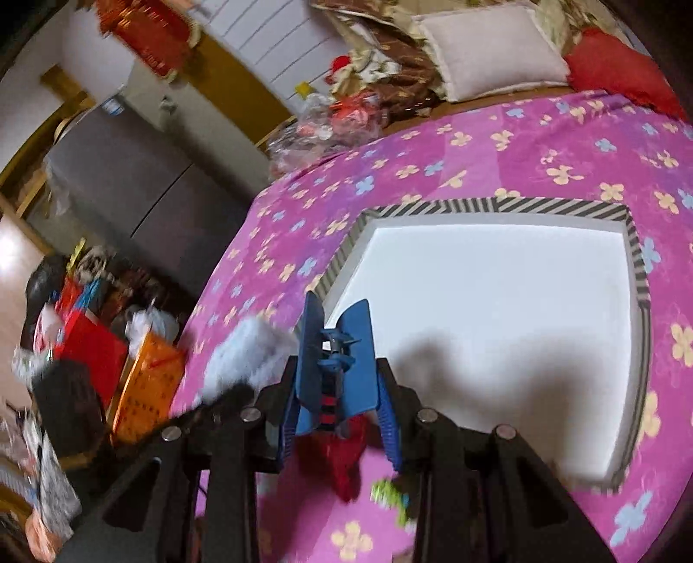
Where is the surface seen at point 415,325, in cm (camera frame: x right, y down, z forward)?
(7.8, 2.8, 24.5)

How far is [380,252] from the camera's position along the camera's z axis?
0.332m

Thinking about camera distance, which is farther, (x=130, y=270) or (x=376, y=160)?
(x=130, y=270)

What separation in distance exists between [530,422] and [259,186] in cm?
178.8

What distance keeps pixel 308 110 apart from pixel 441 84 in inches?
18.63

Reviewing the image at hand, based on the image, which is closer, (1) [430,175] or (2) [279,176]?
(1) [430,175]

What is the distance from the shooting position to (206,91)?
0.945 meters

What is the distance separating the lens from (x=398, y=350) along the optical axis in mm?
242

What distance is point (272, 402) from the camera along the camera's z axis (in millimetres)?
82

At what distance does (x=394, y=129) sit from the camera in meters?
0.652

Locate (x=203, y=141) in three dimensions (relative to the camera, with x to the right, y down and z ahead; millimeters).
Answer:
(-837, -993, 1336)

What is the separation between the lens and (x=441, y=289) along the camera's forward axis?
9.74 inches

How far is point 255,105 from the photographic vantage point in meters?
1.007

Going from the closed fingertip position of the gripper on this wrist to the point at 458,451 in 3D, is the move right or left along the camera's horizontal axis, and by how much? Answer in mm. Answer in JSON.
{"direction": "right", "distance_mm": 31}

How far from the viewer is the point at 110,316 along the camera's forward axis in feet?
2.924

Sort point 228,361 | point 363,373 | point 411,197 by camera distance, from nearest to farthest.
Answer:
1. point 363,373
2. point 228,361
3. point 411,197

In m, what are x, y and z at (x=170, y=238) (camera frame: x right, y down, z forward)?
(-0.793, -0.279, 1.085)

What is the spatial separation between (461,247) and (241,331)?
0.751 feet

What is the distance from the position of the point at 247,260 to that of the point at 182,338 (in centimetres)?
28.6

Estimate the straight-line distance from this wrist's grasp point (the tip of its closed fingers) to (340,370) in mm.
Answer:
20

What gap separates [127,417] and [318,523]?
474mm

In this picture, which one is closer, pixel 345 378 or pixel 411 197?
pixel 345 378

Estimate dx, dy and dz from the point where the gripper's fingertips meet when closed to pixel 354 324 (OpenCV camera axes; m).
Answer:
(0.008, -0.024, -0.008)

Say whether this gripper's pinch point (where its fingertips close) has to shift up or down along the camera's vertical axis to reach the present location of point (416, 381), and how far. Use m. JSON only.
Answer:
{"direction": "down", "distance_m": 0.037}

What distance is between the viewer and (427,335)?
0.757 ft

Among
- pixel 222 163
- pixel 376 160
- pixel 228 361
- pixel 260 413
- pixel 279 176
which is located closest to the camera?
pixel 260 413

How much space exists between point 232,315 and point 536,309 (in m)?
0.501
